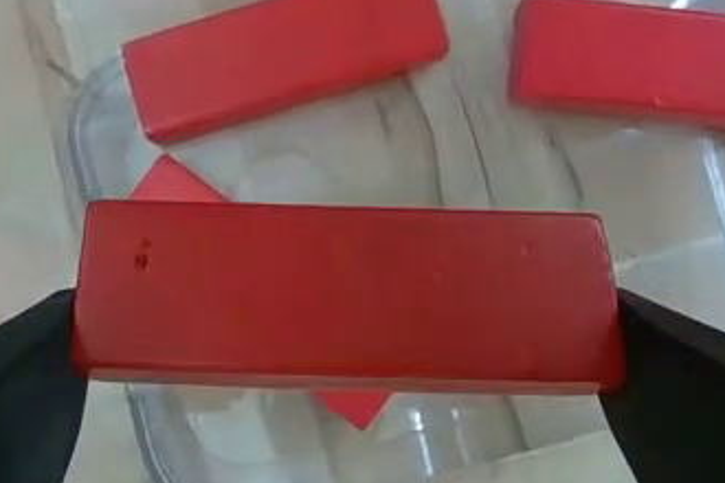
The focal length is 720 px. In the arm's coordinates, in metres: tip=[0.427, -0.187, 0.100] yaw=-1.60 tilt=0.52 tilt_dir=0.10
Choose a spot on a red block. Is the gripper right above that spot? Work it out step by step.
Red block: pixel (346, 297)
Where the gripper would land: (358, 326)
Error right in the image ~ -0.002 m
Error up in the image ~ 0.004 m
Image right, in the arm's axes = (cos(yaw), sin(yaw)) = (cos(-1.60), sin(-1.60)) = (-0.029, -1.000)
Image up, in the arm's axes = (-sin(yaw), cos(yaw)) = (1.000, -0.029)
Move = error right * image right + error up * image up = -0.002 * (-0.029, -1.000) + 0.004 * (1.000, -0.029) = (0.004, 0.002) m
Target = tip + move = (0.427, -0.187) + (0.004, 0.002) = (0.431, -0.185) m
Length of the move = sqrt(0.004**2 + 0.002**2) = 0.004 m
Lined up (within 0.02 m)? 0.004 < 0.02, so yes
